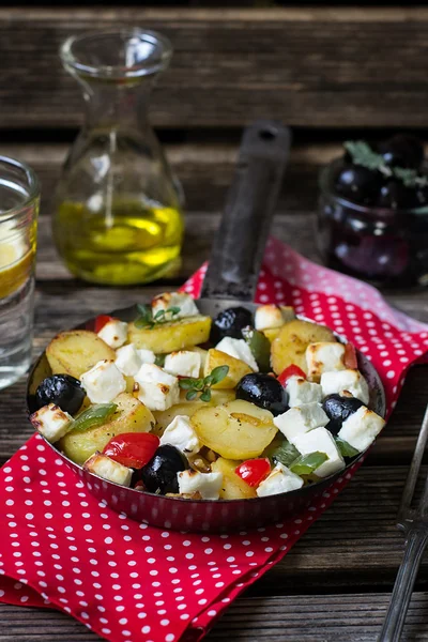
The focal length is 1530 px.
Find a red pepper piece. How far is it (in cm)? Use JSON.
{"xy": [132, 448], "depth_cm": 76.7}
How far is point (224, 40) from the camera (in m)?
1.18
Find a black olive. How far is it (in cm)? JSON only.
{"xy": [263, 392], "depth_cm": 81.2}
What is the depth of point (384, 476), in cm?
83.8
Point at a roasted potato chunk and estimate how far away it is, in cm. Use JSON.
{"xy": [105, 432], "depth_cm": 78.2}
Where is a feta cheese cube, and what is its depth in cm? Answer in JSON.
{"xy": [301, 421], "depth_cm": 78.5}
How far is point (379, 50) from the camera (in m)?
1.19
